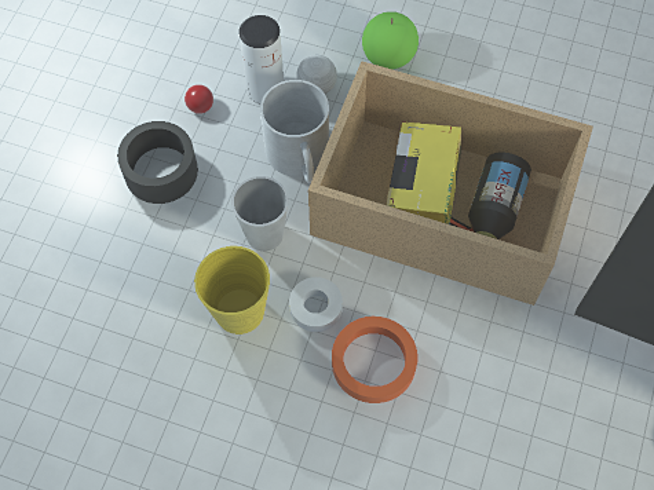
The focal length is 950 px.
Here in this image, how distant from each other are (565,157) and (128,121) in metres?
0.59

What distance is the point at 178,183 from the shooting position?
1235 millimetres

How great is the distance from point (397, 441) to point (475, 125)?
41.8 centimetres

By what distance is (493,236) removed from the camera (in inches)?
46.61

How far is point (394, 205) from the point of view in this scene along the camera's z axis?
116.8 cm

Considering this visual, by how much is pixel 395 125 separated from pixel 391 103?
0.161 ft

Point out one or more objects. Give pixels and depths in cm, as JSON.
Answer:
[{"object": "mug", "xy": [295, 117], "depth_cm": 130.2}, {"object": "cup", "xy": [233, 288], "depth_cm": 119.7}]

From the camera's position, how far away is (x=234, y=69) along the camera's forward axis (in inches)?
53.42

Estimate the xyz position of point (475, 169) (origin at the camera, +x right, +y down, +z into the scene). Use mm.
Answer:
(200, -101, 1278)

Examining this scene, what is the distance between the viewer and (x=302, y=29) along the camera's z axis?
138.7 cm

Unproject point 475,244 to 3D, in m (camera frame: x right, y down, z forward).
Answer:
(0.173, -0.001, 1.106)

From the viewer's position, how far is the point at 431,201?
3.818 ft

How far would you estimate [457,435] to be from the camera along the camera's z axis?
3.683 feet

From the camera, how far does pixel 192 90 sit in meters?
1.29

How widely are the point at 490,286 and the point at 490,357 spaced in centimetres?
8.9
